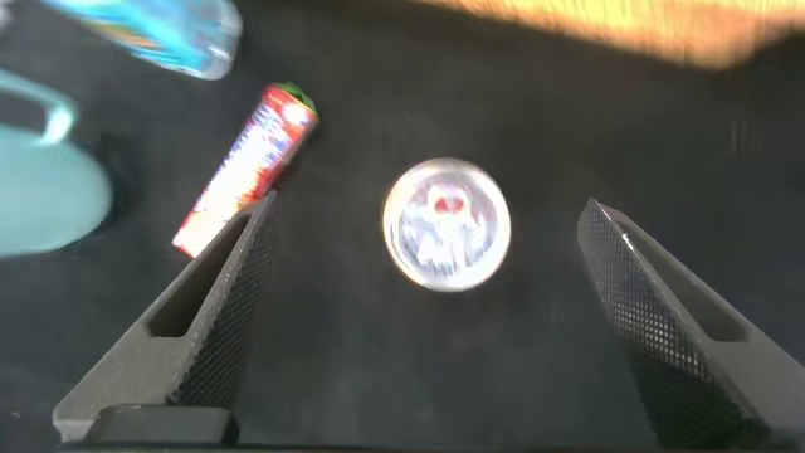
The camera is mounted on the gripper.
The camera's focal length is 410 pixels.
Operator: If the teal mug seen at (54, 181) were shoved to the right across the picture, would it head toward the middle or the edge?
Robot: the middle
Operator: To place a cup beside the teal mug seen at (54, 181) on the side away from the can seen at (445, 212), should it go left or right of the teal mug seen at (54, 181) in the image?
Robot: left
